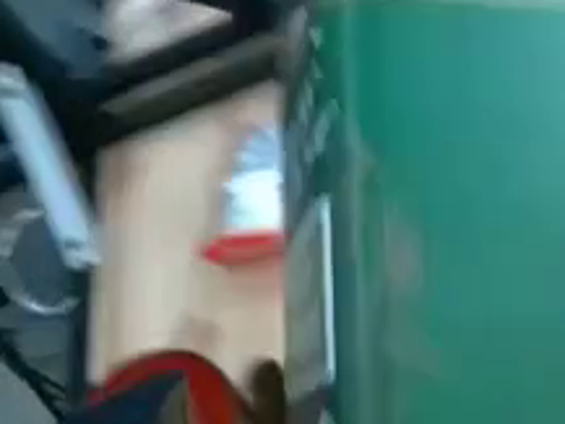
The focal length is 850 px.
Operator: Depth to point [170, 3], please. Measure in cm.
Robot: ~77.8 centimeters
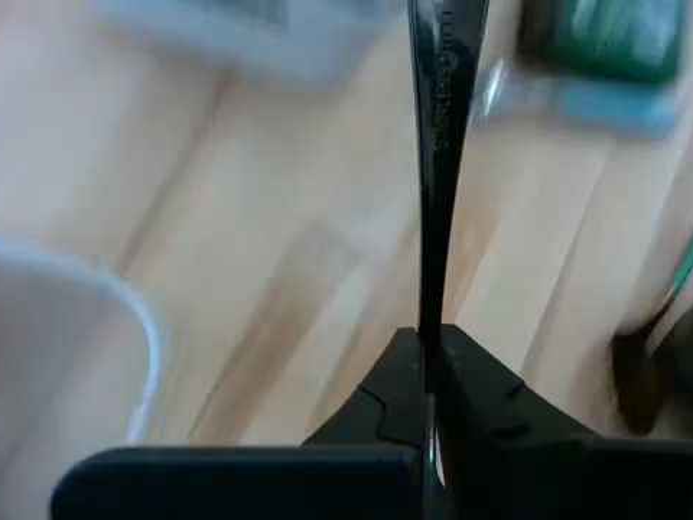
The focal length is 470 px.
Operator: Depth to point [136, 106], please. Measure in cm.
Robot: ~20.1 centimeters
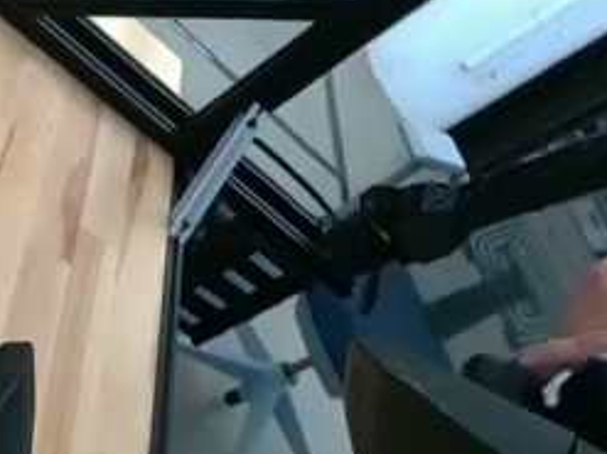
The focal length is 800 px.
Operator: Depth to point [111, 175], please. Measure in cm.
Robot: ~70.7 centimeters
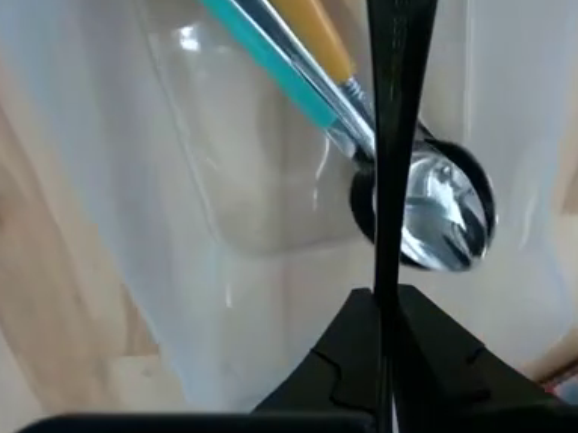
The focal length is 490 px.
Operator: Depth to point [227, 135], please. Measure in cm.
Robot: ~20.6 centimeters
